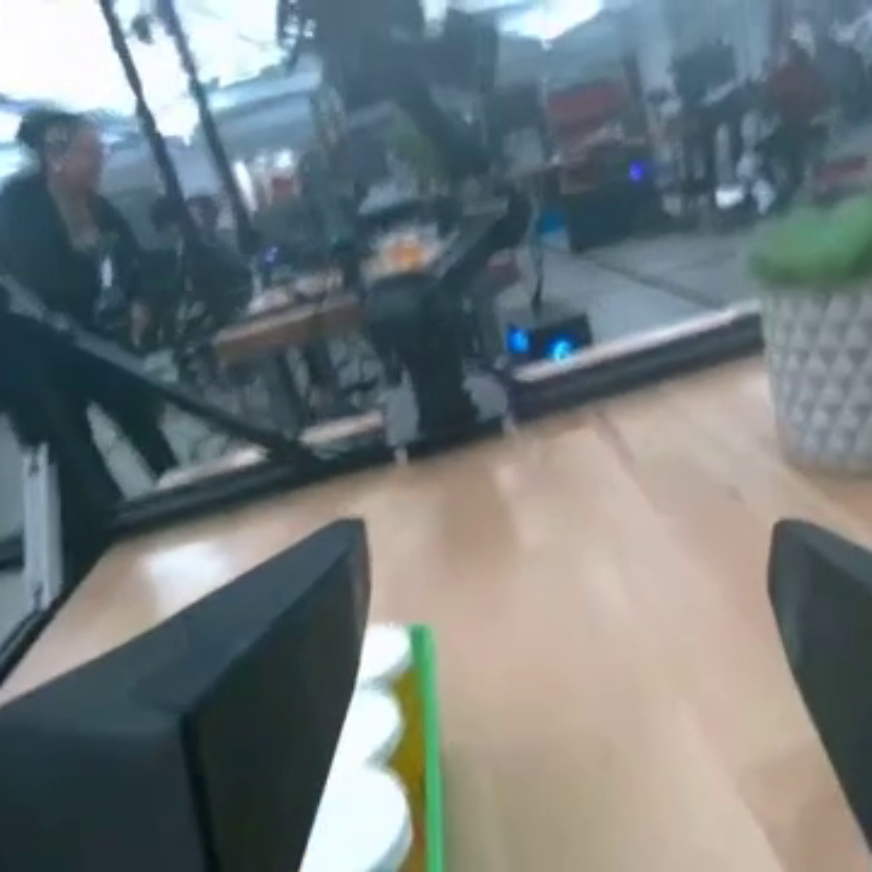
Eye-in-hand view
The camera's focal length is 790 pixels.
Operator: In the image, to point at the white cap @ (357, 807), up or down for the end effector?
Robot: down
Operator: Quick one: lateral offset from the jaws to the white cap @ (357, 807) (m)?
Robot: 0.058 metres left
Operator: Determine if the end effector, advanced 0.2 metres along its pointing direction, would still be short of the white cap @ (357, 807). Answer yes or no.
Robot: no
